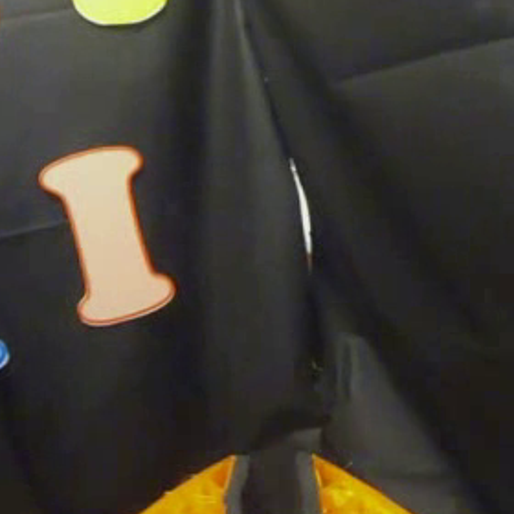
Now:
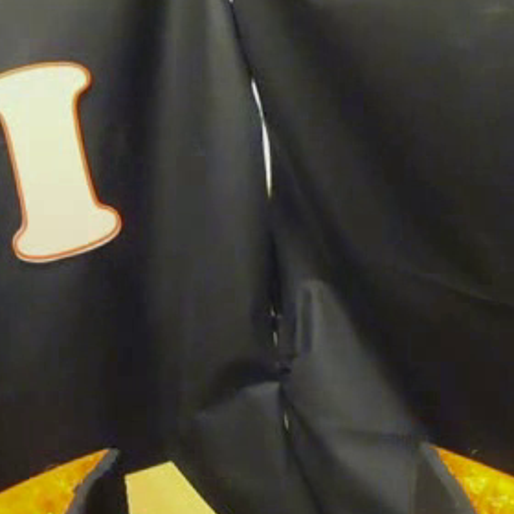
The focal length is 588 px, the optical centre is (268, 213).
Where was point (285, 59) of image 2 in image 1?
[315, 140]
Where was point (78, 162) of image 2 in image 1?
[133, 237]
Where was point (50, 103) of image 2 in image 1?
[106, 184]
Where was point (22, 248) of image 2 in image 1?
[86, 314]
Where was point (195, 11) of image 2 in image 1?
[234, 91]
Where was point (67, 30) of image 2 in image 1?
[117, 115]
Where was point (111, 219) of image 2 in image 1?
[165, 286]
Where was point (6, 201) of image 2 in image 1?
[71, 272]
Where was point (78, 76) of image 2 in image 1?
[130, 158]
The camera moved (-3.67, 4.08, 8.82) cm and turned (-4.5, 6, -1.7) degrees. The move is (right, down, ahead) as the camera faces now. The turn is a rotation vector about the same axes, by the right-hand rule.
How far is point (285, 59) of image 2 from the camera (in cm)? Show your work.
In image 1: (315, 140)
Lens distortion: too large to triangulate
Estimated depth ≈ 76.3 cm
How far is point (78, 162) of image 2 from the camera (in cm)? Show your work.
In image 1: (133, 237)
Lens distortion: too large to triangulate
Estimated depth ≈ 79.0 cm
